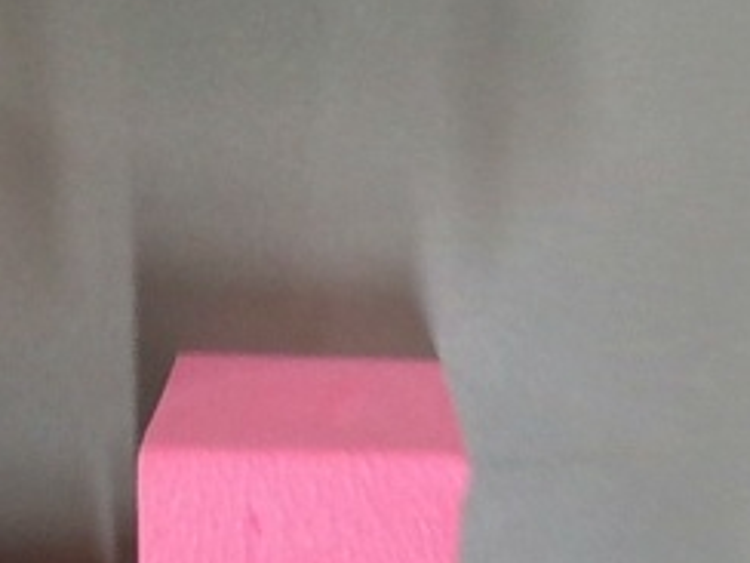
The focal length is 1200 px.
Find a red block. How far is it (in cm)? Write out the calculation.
Location: (299, 478)
Edges: (139, 542), (456, 552)
Size in pixels = √((456 − 139)² + (552 − 542)²) = 317 px
Actual size ≈ 5.5 cm
Depth = focal length × actual size ÷ size in pixels = 1200 × 5.5 ÷ 317 = 20.8 cm
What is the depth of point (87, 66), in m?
0.25
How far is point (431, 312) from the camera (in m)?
0.27
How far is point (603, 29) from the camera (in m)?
0.26
